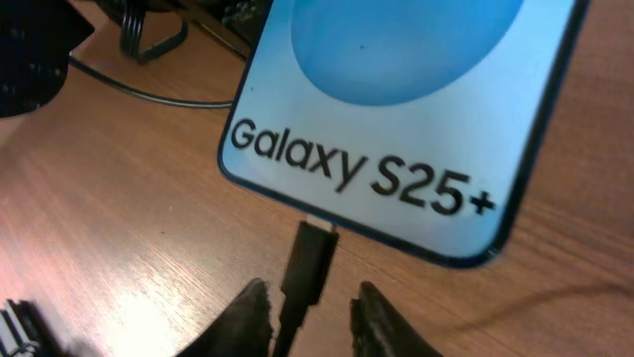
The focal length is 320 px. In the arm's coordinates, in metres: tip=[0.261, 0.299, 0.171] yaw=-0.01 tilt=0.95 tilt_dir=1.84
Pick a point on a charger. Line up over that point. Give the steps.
Charger: at (310, 261)
Where the gripper would land: (313, 295)
Gap right in the image ≈ 0.007 m
Gap up in the image ≈ 0.004 m
Image right, in the arm's axes = (cos(yaw), sin(yaw)) = (cos(-0.01), sin(-0.01)) = (1.000, -0.010)
Image up, in the arm's axes = (-sin(yaw), cos(yaw)) = (0.010, 1.000)
Move = gap right × image right + gap up × image up = 0.007 × (1.000, -0.010) + 0.004 × (0.010, 1.000) = (0.007, 0.004) m
New position = tip + move = (0.261, 0.299) + (0.007, 0.004) = (0.268, 0.303) m
Distance to move = √(0.007² + 0.004²) = 0.008 m
Lined up before moving (within 0.02 m)? 0.008 < 0.02, so yes
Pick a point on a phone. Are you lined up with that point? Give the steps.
Phone: at (396, 118)
Where the gripper would land: (313, 295)
Gap right in the image ≈ 0.032 m
Gap up in the image ≈ 0.031 m
Image right, in the arm's axes = (cos(yaw), sin(yaw)) = (cos(-0.01), sin(-0.01)) = (1.000, -0.010)
Image up, in the arm's axes = (-sin(yaw), cos(yaw)) = (0.010, 1.000)
Move = gap right × image right + gap up × image up = 0.032 × (1.000, -0.010) + 0.031 × (0.010, 1.000) = (0.032, 0.031) m
New position = tip + move = (0.261, 0.299) + (0.032, 0.031) = (0.293, 0.330) m
Distance to move = √(0.032² + 0.031²) = 0.045 m
Lined up (within 0.02 m)? 0.045 ≥ 0.02, so no
